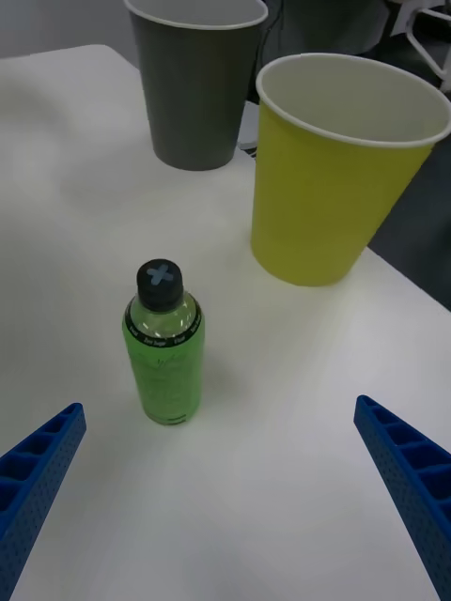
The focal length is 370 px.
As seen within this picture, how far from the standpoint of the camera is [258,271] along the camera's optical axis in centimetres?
53.8

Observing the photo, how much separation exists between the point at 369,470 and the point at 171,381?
0.775 feet

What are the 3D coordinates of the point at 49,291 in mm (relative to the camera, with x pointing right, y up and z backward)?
(-225, 16, -481)

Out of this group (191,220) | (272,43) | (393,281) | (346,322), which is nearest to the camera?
(346,322)

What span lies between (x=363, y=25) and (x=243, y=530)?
3198 millimetres

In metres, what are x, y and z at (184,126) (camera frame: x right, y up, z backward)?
(-0.060, 0.290, -0.600)

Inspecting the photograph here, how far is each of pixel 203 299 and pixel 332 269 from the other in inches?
6.98

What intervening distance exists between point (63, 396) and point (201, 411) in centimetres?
14.9

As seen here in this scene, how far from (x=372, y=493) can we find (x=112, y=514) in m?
0.25

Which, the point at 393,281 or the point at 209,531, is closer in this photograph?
the point at 209,531

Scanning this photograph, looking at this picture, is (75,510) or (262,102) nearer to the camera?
(75,510)

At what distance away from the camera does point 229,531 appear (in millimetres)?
333

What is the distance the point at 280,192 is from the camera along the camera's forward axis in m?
0.42

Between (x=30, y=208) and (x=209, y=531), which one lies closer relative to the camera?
(x=209, y=531)

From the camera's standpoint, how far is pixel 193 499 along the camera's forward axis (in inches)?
13.65

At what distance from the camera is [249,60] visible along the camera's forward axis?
0.55 m

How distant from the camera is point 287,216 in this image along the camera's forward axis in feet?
1.44

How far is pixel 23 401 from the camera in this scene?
0.39 metres

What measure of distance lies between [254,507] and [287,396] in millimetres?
123

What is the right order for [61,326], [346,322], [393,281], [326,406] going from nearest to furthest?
[326,406], [61,326], [346,322], [393,281]

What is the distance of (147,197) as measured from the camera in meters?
0.62

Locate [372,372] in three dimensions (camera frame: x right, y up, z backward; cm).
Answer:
(18.5, -8.4, -45.0)

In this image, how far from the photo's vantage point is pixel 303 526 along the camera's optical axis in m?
0.34
